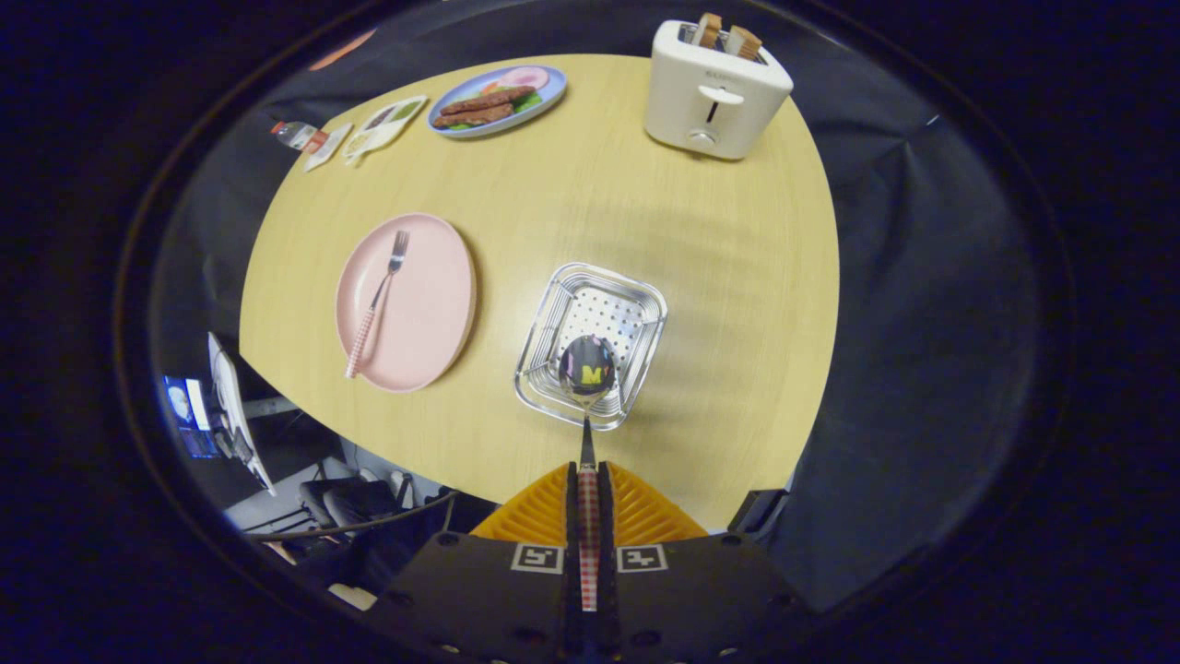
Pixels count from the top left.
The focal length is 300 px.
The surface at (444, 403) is 0.0 centimetres above the work surface.
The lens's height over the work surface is 27.6 centimetres.
